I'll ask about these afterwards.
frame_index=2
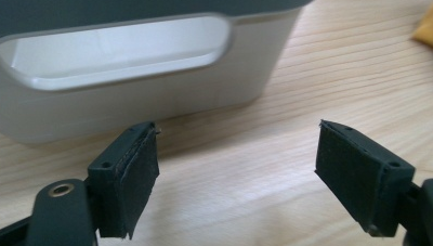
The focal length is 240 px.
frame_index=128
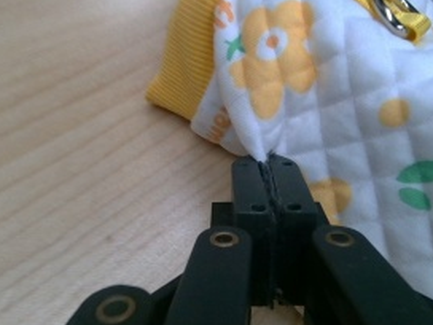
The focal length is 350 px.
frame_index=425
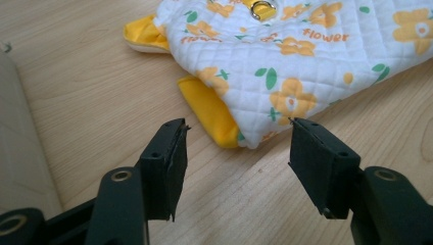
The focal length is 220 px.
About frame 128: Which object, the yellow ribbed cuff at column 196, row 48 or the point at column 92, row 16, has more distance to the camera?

The point at column 92, row 16

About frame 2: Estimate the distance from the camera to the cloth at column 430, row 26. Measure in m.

0.210 m

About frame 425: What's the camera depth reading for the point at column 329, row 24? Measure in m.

0.159 m

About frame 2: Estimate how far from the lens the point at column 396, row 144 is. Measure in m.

0.160 m

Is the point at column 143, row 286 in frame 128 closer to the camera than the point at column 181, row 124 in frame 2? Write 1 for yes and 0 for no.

1

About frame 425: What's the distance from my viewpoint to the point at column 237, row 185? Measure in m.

0.137 m

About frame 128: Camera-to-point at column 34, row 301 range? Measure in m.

0.106 m

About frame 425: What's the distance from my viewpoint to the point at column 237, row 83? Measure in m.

0.131 m

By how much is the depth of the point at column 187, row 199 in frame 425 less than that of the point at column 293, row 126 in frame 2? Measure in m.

0.026 m

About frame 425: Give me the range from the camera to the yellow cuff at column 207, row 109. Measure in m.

0.154 m

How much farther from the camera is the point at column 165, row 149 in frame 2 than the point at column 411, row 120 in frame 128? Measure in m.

0.052 m

